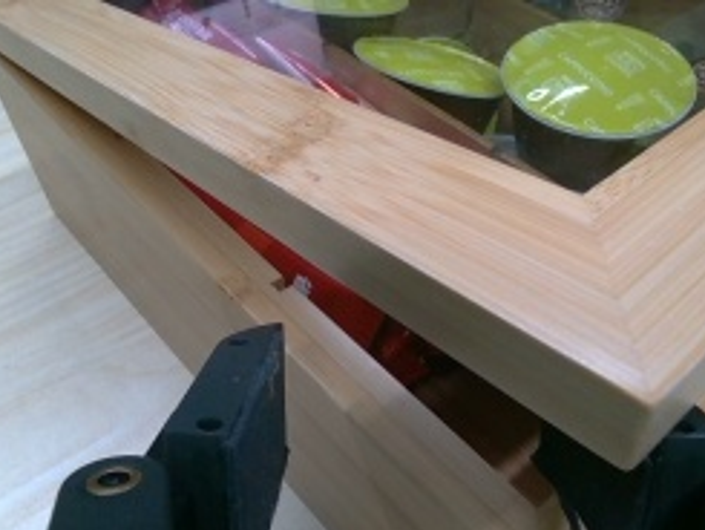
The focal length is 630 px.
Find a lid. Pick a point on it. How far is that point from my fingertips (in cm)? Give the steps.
Where the fingertips would meet: at (418, 387), depth ≈ 11.4 cm
Lid: at (599, 79), depth ≈ 17.2 cm
Forward = object depth − fingertip depth = 17.2 − 11.4 = 5.8 cm
Right of the fingertips ≈ 5.5 cm
Down from the fingertips ≈ -8.1 cm
Distance = √(forward² + right² + down²) = √(5.8² + 5.5² + (-8.1)²) = 11.4 cm
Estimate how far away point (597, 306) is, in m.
0.070
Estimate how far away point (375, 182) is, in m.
0.088
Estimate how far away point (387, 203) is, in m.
0.085
